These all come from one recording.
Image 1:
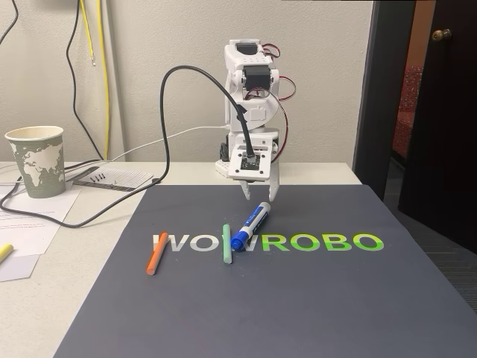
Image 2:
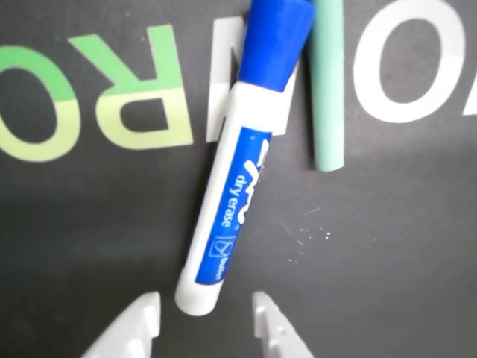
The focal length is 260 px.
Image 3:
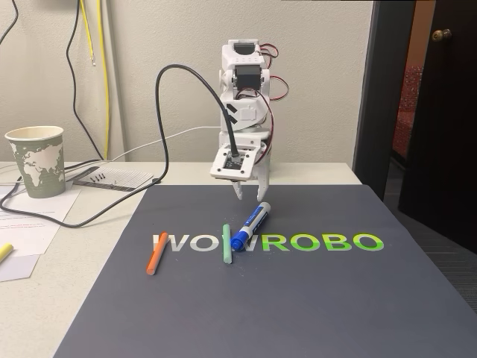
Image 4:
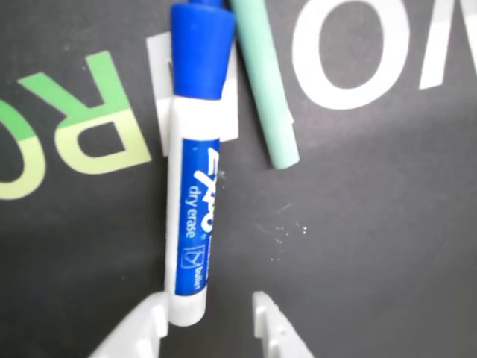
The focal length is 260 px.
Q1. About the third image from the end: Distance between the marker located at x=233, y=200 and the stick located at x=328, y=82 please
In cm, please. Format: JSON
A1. {"estimate_cm": 4.8}

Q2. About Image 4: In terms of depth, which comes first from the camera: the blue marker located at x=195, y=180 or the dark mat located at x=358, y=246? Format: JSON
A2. {"estimate": "blue marker"}

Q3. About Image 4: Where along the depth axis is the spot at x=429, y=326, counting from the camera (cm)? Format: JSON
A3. {"estimate_cm": 14.0}

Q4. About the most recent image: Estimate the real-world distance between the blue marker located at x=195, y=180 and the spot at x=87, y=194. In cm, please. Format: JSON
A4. {"estimate_cm": 5.1}

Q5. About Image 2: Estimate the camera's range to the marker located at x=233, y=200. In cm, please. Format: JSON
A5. {"estimate_cm": 8.7}

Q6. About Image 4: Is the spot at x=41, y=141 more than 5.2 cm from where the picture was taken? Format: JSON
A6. {"estimate": true}

